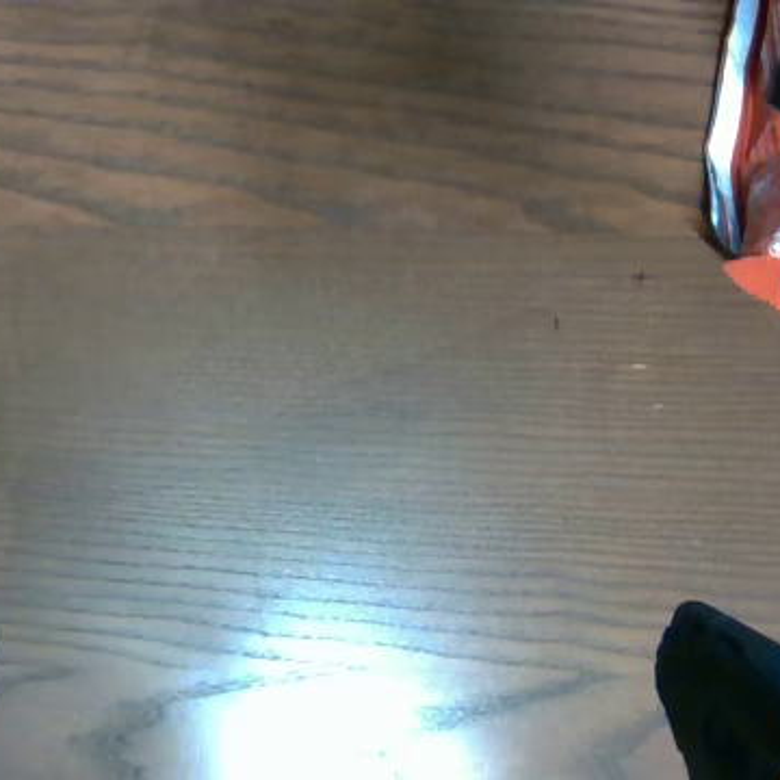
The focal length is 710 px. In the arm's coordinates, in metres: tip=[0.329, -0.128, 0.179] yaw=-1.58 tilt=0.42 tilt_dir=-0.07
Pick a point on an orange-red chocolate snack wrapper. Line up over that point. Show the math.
Orange-red chocolate snack wrapper: at (776, 172)
Going straight down, the gripper lands at: (304, 460)
Offset right in the picture ≈ 0.185 m
Offset up in the picture ≈ 0.117 m
Picture right, in the arm's axes = (cos(yaw), sin(yaw)) = (cos(-1.58), sin(-1.58)) = (-0.009, -1.000)
Picture up, in the arm's axes = (-sin(yaw), cos(yaw)) = (1.000, -0.009)
Move = offset right × picture right + offset up × picture up = 0.185 × (-0.009, -1.000) + 0.117 × (1.000, -0.009) = (0.115, -0.186) m
Goal = tip + move = (0.329, -0.128) + (0.115, -0.186) = (0.444, -0.314) m
Length of the move = √(0.115² + (-0.186)²) = 0.219 m
Lined up to begin with (within 0.02 m)? 0.219 ≥ 0.02, so no
